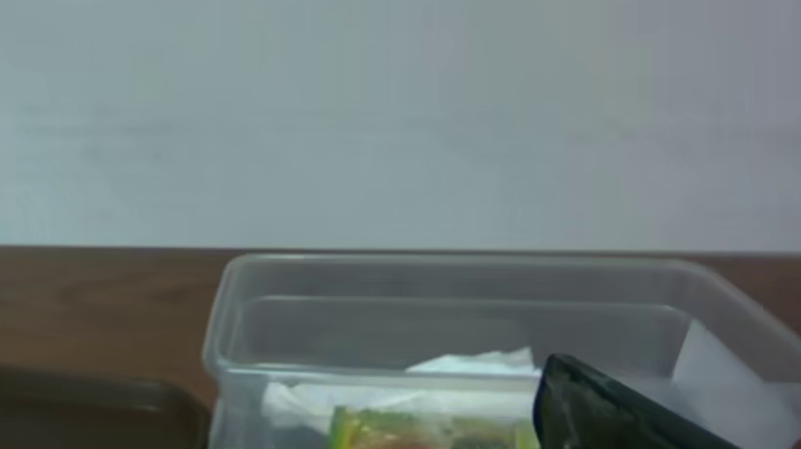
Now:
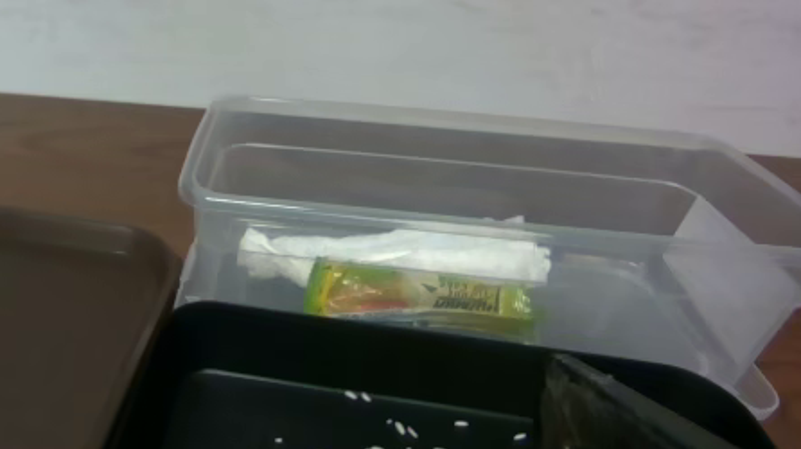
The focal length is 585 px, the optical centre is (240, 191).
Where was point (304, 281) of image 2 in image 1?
[326, 429]
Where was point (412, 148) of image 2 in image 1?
[417, 289]
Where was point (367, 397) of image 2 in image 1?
out of view
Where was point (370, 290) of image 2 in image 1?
[389, 436]
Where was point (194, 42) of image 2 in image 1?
[210, 189]
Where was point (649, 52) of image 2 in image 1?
[635, 167]
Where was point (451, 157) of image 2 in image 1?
[455, 295]
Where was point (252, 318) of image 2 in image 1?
out of view
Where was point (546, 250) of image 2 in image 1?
hidden
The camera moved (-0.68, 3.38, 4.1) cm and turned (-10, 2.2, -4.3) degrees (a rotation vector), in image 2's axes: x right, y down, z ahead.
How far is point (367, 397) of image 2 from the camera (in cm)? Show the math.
In image 1: out of view, so can't triangulate
Estimated depth ≈ 30.3 cm
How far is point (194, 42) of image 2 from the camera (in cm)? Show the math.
In image 1: (210, 189)
Lens distortion: small
Without the rotation = (210, 189) rotated by (10, -2.2, 4.3) degrees = (191, 83)
Parallax in y = 83 - 42 = 41 px
Pixels from centre = 83 - 191 = -108 px
Depth = (focal length × move down - pixels from centre × move ahead) / parallax = (585 × 3.38 - (-108) × 4.1) / 41 = (1977.3 - (-442.8)) / 41 = 2420.1 / 41 = 59.0 cm
